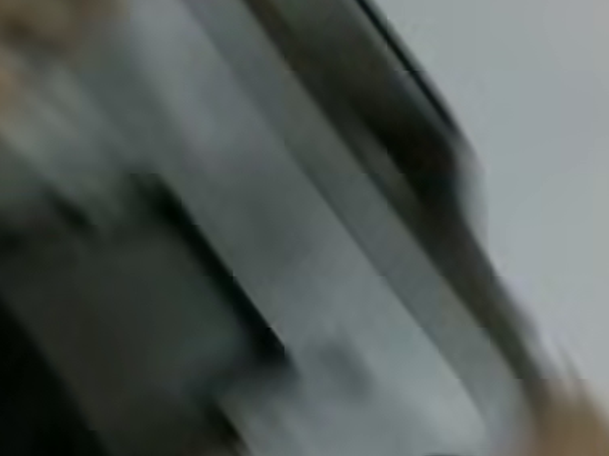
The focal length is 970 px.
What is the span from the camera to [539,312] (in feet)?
1.204

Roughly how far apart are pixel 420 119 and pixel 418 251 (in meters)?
0.050

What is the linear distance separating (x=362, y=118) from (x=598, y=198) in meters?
0.093

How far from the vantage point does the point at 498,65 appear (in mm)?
351

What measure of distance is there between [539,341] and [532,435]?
0.038 meters

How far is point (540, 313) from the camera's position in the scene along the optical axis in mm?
367

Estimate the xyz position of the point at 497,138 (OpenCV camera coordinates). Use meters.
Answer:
(0.070, -0.032, 0.358)

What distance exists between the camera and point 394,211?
0.371m

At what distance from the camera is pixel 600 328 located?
1.173 ft

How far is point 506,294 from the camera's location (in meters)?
0.371

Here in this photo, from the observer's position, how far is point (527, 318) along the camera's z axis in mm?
370

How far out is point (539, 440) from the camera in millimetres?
377

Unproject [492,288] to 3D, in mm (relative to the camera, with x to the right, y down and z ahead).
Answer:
(71, 23, 372)

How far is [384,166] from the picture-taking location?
0.378m

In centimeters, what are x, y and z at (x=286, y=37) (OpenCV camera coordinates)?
(-0.7, -7.4, 38.4)

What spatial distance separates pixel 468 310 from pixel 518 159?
2.29 inches

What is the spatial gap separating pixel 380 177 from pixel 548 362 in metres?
0.094
